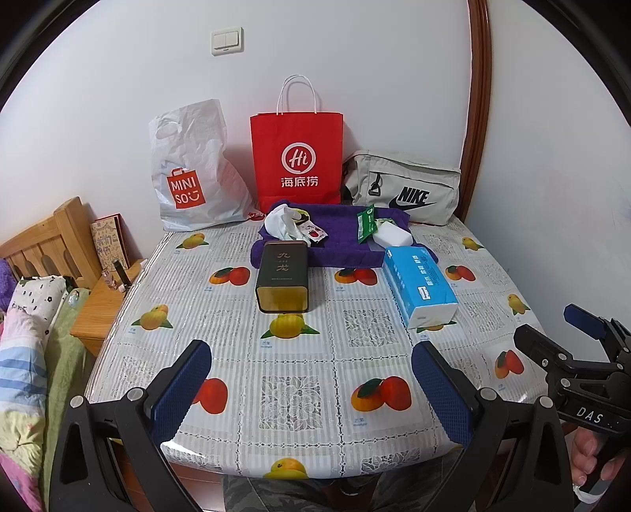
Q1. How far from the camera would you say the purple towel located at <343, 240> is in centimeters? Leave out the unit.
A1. 55.2

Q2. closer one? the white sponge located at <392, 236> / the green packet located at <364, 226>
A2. white sponge

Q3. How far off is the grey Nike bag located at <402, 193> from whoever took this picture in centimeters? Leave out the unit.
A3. 59.4

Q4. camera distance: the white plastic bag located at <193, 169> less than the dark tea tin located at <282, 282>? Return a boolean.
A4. False

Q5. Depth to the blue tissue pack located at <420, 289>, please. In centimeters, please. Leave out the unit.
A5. 35.7

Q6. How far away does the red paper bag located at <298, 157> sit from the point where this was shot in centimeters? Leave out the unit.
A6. 55.8

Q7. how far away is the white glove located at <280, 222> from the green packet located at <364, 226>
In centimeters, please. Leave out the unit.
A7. 20.6

